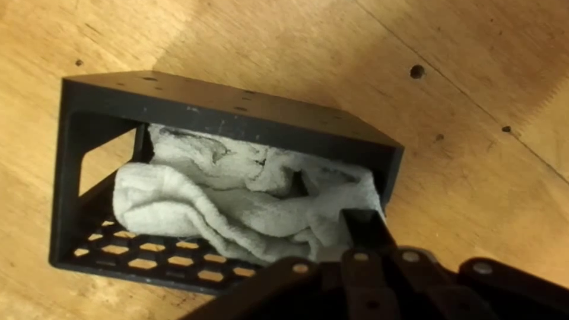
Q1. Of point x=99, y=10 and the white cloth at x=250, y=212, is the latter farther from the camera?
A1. no

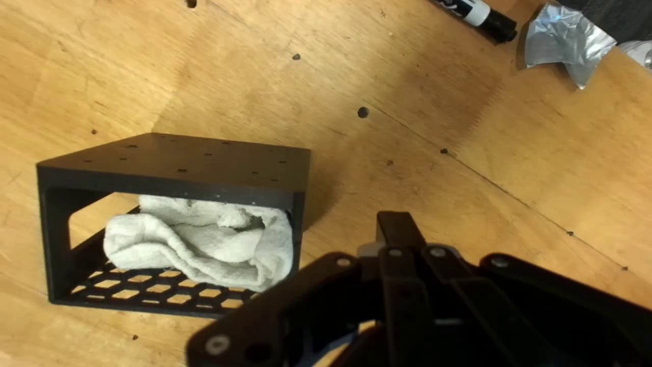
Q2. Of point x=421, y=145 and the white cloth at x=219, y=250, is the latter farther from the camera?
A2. no

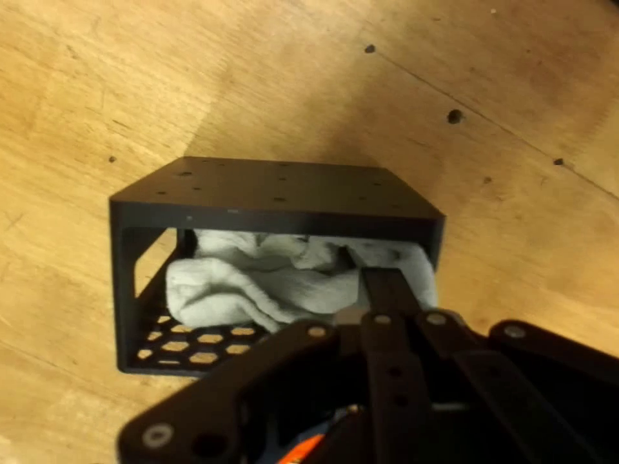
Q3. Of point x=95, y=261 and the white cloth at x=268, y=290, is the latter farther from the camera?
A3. no

